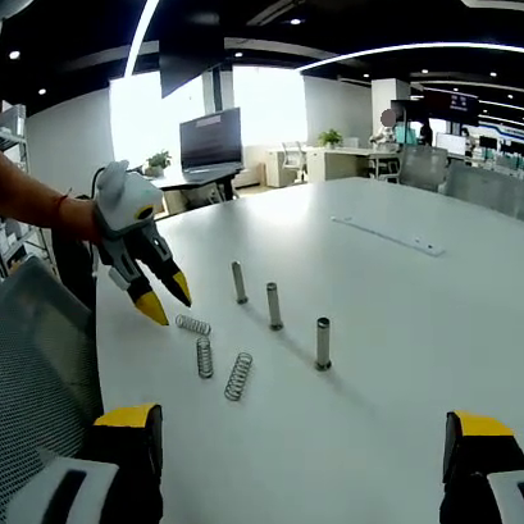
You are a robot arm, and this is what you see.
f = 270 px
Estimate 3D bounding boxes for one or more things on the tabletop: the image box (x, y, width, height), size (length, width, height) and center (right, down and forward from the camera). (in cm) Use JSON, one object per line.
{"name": "metal pin", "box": [315, 318, 17, 54], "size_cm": [1.3, 0.9, 5.8], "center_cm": [5.8, 8.1, 24.0]}

